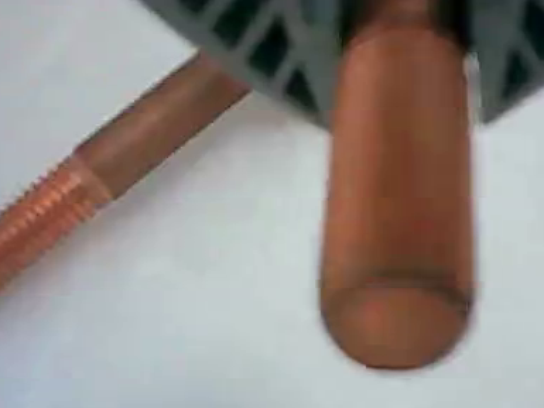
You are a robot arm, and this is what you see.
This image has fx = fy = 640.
Which sits further from the lens, the surface at 60,4 or the surface at 284,301?
Answer: surface at 284,301
From the camera, how far is the surface at 26,17? In millimeters, please. Digits only.
Answer: 176
How far away from the viewer does the surface at 33,140 sit? In millimeters, please. Digits only.
Answer: 190
Which is nearer to us in this shot, the surface at 286,170 or the surface at 24,383?
Answer: surface at 286,170
What's the range from the camera to the surface at 281,228? In millimeters, please. Digits only.
Answer: 205
